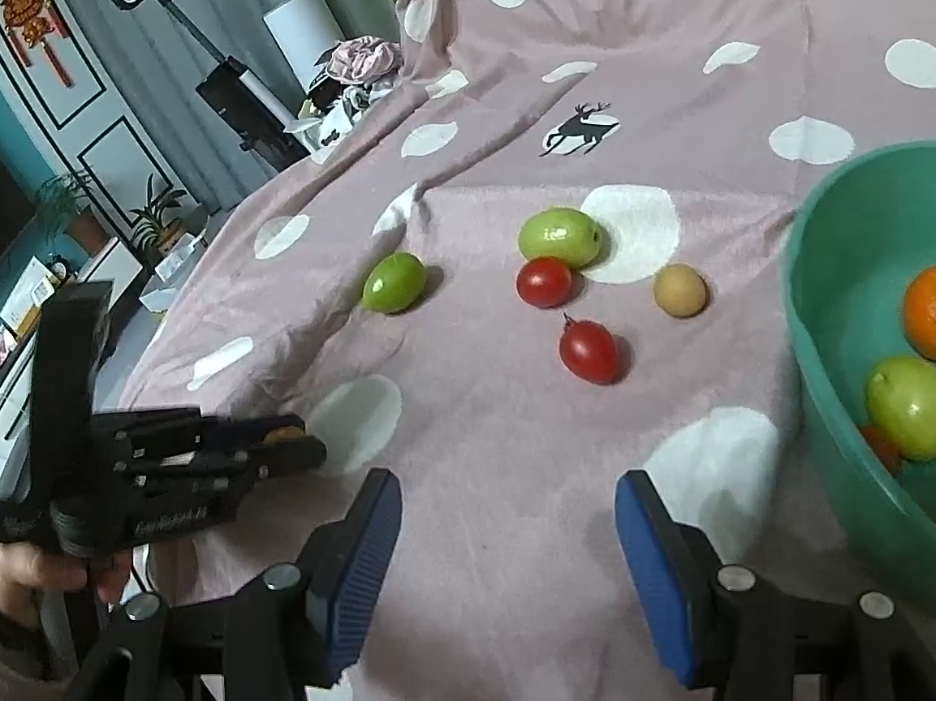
Width of the small yellow fruit seen at (678, 289) please. Answer in a sentence.
To fit around the small yellow fruit seen at (678, 289), the fingers should spread 1.1 inches.

Length of the straight line joining the green bowl seen at (907, 208) and the small yellow fruit seen at (678, 289)? Answer in a sentence.
The distance separating the green bowl seen at (907, 208) and the small yellow fruit seen at (678, 289) is roughly 4.9 inches.

Farther one, the green fruit seen at (912, 402) or the small yellow fruit seen at (678, 289)? Answer in a sentence.
Between the green fruit seen at (912, 402) and the small yellow fruit seen at (678, 289), the more distant from the lens is the small yellow fruit.

So how far away from us is the green bowl seen at (907, 208) in this picture? Answer in a sentence.
The green bowl seen at (907, 208) has a depth from the camera of 6.6 inches.

